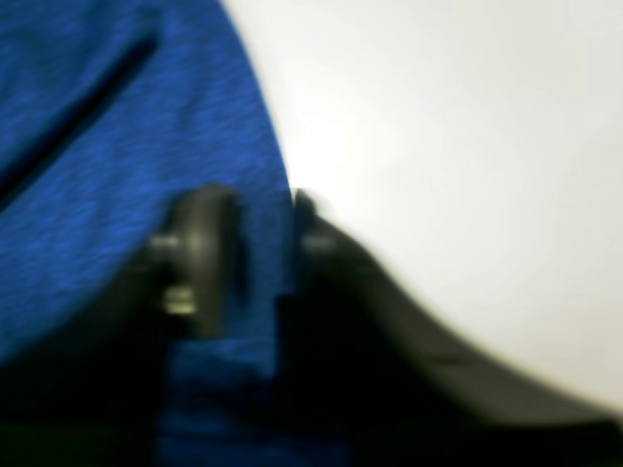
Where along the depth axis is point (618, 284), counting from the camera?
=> Looks like 11.5 cm.
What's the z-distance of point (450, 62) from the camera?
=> That's 12.0 cm.
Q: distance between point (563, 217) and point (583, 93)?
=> Straight line: 4.0 cm.
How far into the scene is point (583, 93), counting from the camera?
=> Depth: 12.1 cm.
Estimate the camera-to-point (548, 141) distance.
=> I'd estimate 11.9 cm.
